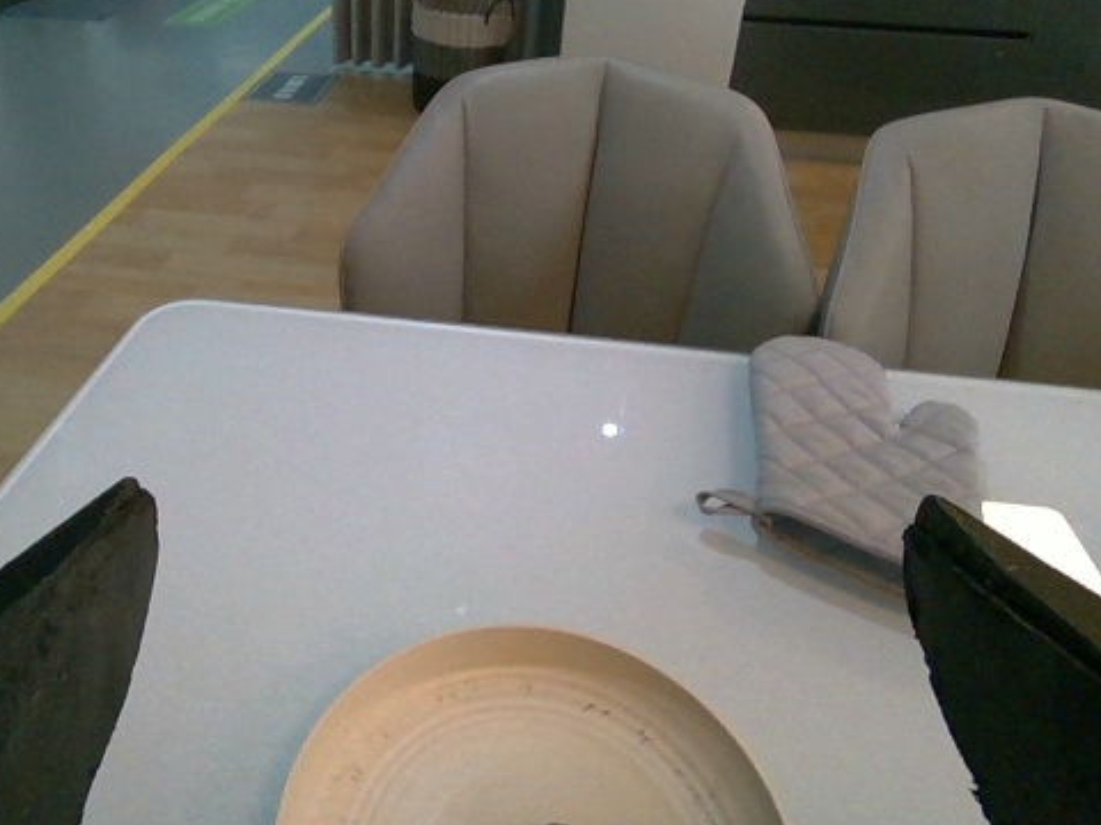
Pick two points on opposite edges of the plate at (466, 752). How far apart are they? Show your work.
True size ≈ 19.8 cm
Edge pixels: (306, 744), (737, 744)
Size in pixels = 737 - 306 = 431 px
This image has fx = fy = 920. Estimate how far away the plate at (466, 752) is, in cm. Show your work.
Distance from the camera = focal length · true size / size in pixels = 920 · 19.8 / 431 = 42.3 cm
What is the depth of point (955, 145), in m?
0.806
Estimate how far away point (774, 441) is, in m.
0.627
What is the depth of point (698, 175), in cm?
82.9
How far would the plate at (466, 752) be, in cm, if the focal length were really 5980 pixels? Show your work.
Distance from the camera = focal length · true size / size in pixels = 5980 · 19.8 / 431 = 274.7 cm
